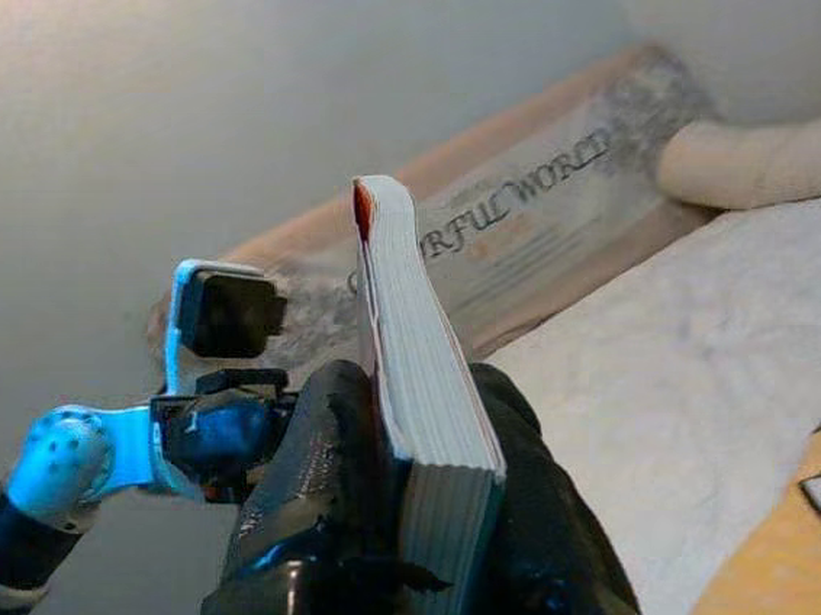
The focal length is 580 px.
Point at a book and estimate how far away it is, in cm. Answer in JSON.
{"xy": [438, 434], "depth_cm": 6.3}
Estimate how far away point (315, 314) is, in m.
1.24
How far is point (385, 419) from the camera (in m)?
0.07
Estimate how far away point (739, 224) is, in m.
1.13
